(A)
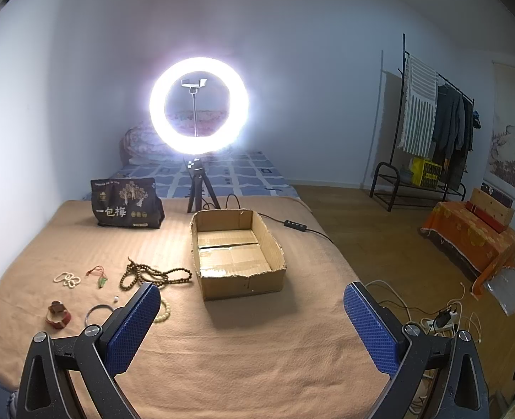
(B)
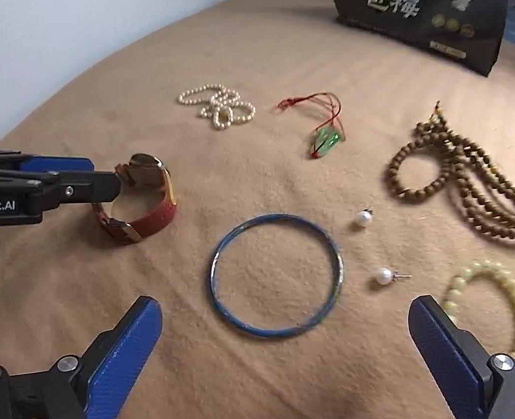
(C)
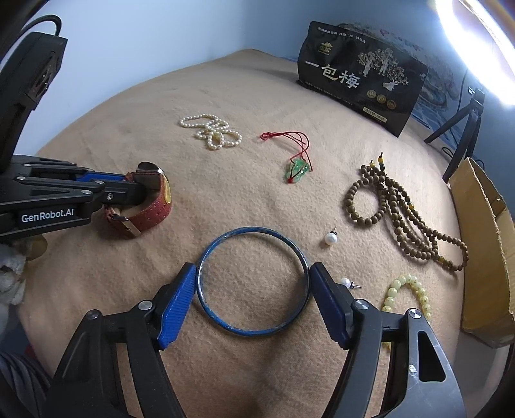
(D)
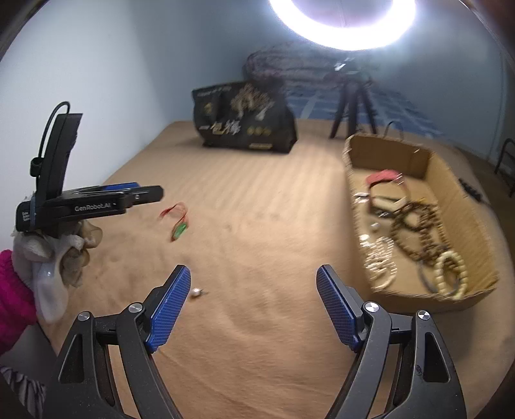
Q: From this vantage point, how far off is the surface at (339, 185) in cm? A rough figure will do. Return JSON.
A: {"answer_cm": 28}
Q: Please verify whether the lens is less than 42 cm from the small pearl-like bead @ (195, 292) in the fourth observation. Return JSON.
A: {"answer": true}
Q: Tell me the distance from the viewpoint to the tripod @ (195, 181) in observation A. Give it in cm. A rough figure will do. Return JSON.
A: {"answer_cm": 59}
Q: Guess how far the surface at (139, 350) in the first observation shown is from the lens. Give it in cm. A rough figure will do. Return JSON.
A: {"answer_cm": 26}
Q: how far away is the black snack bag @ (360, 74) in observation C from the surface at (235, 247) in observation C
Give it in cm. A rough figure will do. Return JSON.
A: {"answer_cm": 35}
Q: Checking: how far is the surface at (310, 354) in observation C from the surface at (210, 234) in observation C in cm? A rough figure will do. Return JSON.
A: {"answer_cm": 10}
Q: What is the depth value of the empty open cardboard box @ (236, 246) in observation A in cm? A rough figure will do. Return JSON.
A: {"answer_cm": 54}
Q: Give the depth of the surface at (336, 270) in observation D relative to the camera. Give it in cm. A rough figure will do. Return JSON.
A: {"answer_cm": 19}
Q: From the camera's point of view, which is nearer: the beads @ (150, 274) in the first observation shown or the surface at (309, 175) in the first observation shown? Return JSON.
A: {"answer": "beads @ (150, 274) in the first observation shown"}
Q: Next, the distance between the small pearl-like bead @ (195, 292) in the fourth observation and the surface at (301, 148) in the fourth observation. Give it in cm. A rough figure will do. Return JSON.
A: {"answer_cm": 33}
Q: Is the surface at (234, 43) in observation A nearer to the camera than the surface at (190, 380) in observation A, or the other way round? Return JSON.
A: {"answer": "surface at (190, 380) in observation A"}
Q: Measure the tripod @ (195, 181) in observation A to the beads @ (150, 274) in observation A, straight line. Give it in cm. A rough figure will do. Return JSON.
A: {"answer_cm": 28}
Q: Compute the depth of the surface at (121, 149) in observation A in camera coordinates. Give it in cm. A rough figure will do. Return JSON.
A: {"answer_cm": 117}
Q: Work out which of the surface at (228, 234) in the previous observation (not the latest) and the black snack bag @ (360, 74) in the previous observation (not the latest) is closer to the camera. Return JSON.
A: {"answer": "surface at (228, 234) in the previous observation (not the latest)"}
